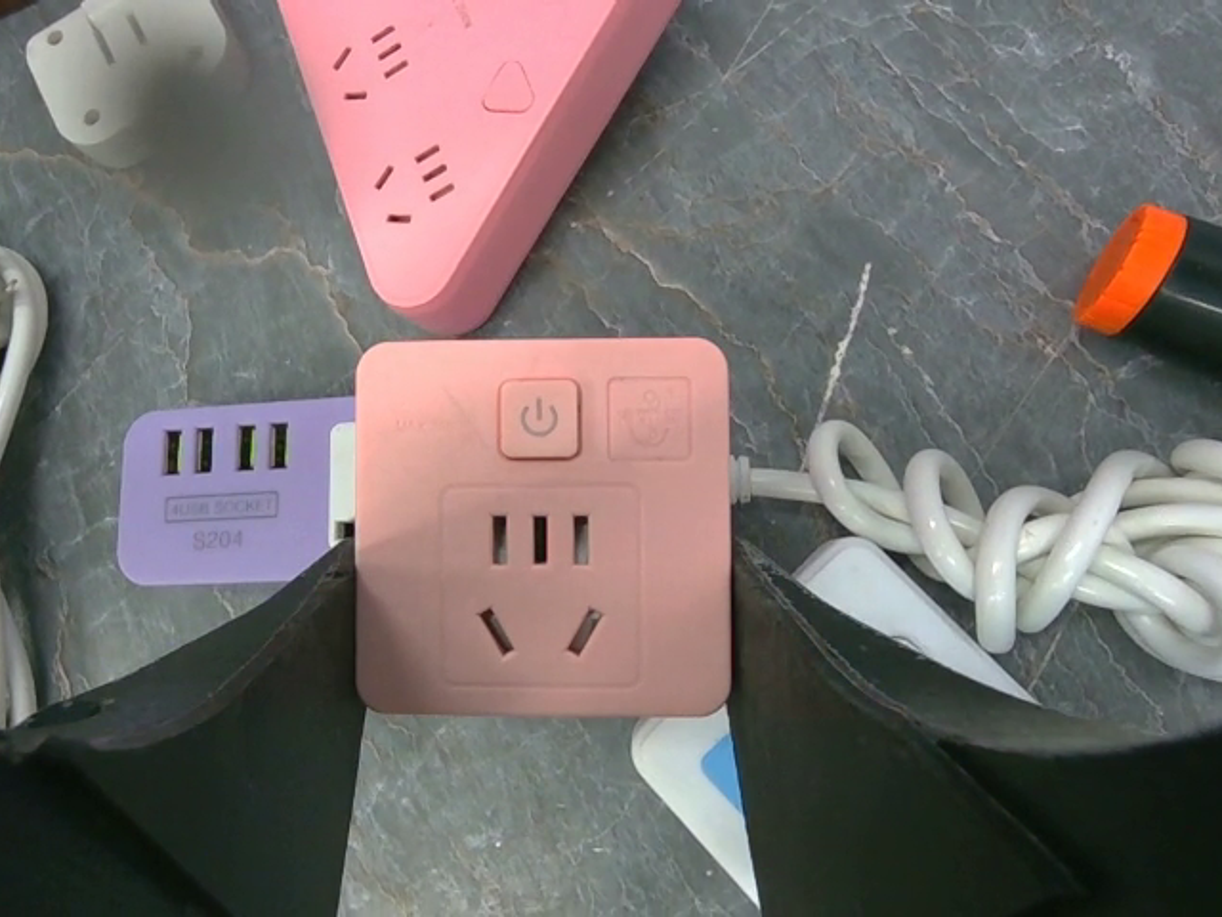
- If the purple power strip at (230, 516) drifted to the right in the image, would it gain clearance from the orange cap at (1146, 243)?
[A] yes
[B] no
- B
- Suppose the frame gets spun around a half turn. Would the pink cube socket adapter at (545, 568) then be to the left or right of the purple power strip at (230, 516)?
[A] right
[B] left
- B
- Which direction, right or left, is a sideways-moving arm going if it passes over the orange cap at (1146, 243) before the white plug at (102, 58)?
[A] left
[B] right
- A
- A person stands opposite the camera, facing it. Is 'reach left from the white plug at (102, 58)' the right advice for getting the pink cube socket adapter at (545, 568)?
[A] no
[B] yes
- B
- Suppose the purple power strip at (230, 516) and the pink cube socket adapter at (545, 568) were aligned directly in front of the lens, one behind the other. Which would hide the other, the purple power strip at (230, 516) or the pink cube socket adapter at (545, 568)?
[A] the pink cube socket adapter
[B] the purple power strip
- A
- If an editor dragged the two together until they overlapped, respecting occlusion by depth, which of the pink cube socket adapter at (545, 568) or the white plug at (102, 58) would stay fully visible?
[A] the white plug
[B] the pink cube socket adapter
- B
